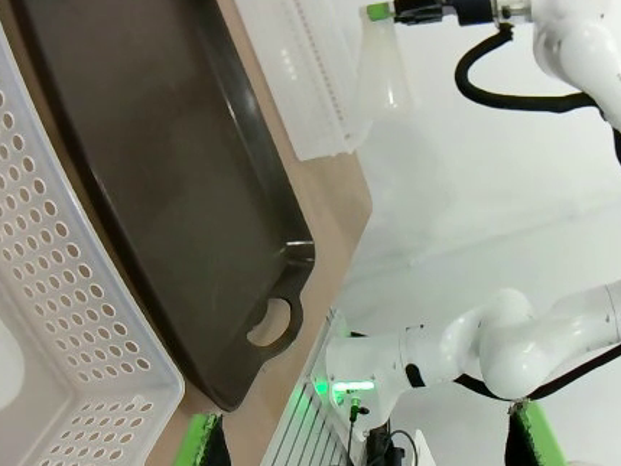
What is the distance between the camera and the spot at pixel <472, 175>, in meters? Digits only. Answer: 1.50
What's the distance to the spot at pixel <448, 94> from the camera position, in meters? Digits only. Answer: 1.41
What distance separates the spot at pixel <215, 235> from the camera, in meters? Digits only. Answer: 0.47
